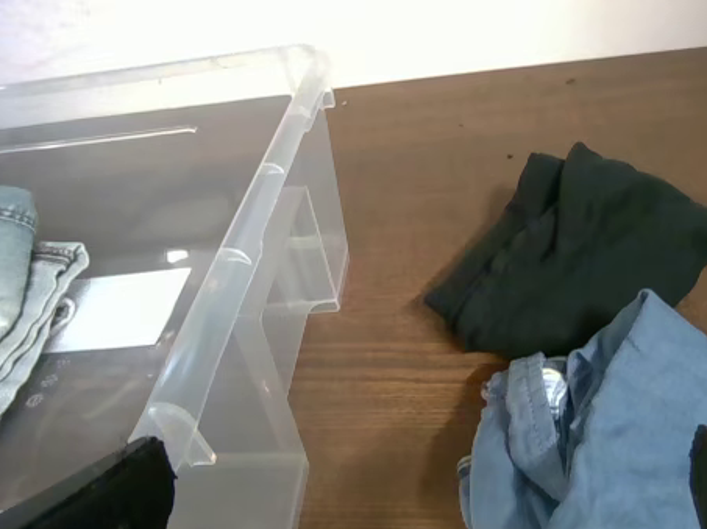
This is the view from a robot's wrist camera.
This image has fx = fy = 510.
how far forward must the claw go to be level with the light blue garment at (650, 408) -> 8.1 centimetres.
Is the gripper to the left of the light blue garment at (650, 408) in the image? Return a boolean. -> True
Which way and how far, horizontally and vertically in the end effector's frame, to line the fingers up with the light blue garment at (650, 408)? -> Right by 8.9 centimetres, down by 5.1 centimetres.
